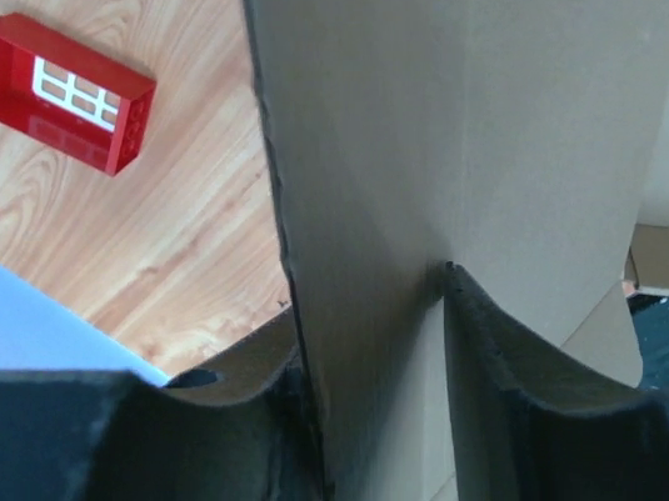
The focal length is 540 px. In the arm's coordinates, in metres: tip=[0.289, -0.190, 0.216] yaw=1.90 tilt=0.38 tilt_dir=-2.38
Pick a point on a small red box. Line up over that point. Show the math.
Small red box: at (63, 94)
Where the gripper would land: (397, 269)
Gap right in the picture: about -0.253 m
Gap up in the picture: about -0.032 m (as if seen from straight overhead; perspective puts the point's pixel above the landing spot)
Picture right, in the arm's axes = (cos(yaw), sin(yaw)) = (cos(1.90), sin(1.90)) = (-0.323, 0.946)
Picture up, in the arm's axes = (-sin(yaw), cos(yaw)) = (-0.946, -0.323)
Move = gap right * picture right + gap up * picture up = -0.253 * (-0.323, 0.946) + (-0.032) * (-0.946, -0.323) = (0.112, -0.229) m
New position = tip + move = (0.289, -0.190) + (0.112, -0.229) = (0.401, -0.419) m
Distance to move = sqrt(0.112^2 + (-0.229)^2) = 0.255 m
Lined up before the move (within 0.02 m)? 0.255 >= 0.02, so no
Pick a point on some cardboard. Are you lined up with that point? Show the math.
Cardboard: at (449, 70)
Where the gripper would land: (397, 269)
Gap right in the picture: about 0.010 m
Gap up in the picture: about 0.055 m
Picture right, in the arm's axes = (cos(yaw), sin(yaw)) = (cos(1.90), sin(1.90)) = (-0.323, 0.946)
Picture up, in the arm's axes = (-sin(yaw), cos(yaw)) = (-0.946, -0.323)
Move = gap right * picture right + gap up * picture up = 0.010 * (-0.323, 0.946) + 0.055 * (-0.946, -0.323) = (-0.055, -0.008) m
New position = tip + move = (0.289, -0.190) + (-0.055, -0.008) = (0.234, -0.198) m
Distance to move = sqrt((-0.055)^2 + (-0.008)^2) = 0.056 m
Lined up (within 0.02 m)? 0.056 >= 0.02, so no
